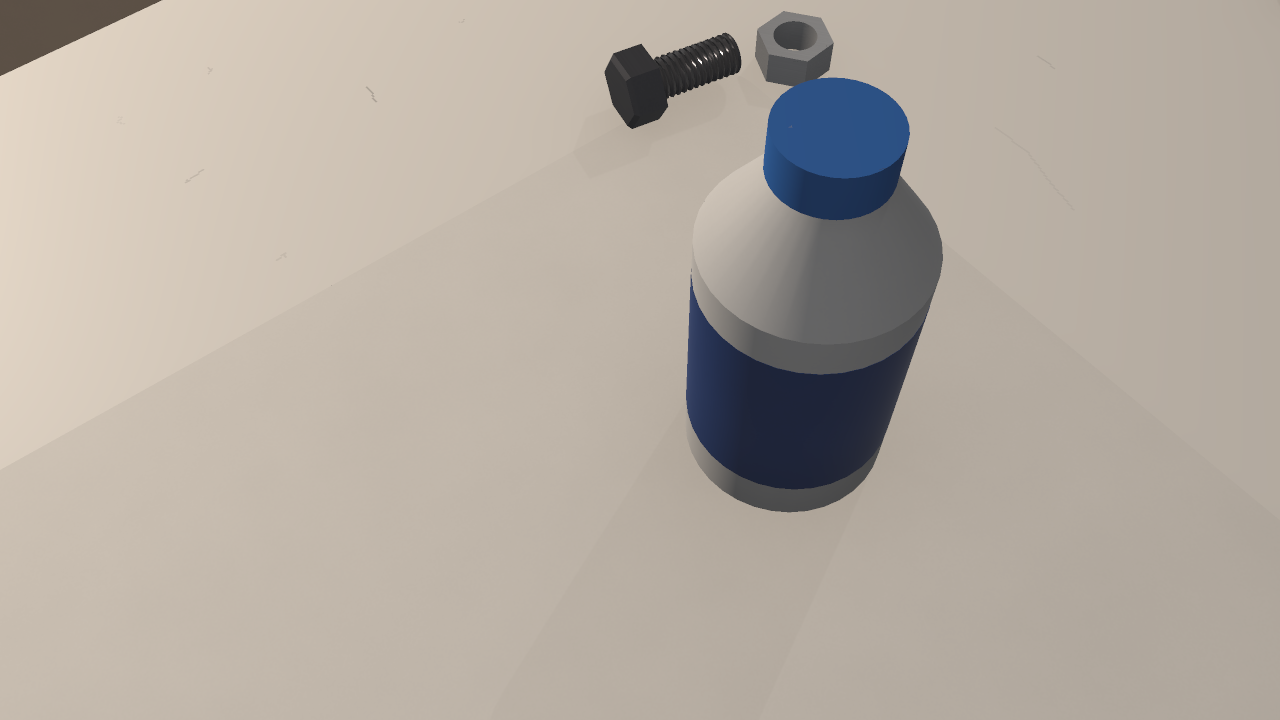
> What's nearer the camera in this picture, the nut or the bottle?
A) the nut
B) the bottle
B)
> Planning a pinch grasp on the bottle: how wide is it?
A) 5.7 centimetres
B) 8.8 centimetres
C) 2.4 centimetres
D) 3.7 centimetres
A)
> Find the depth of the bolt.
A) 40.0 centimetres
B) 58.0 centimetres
A)
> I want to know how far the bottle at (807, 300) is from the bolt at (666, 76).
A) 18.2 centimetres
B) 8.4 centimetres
A)
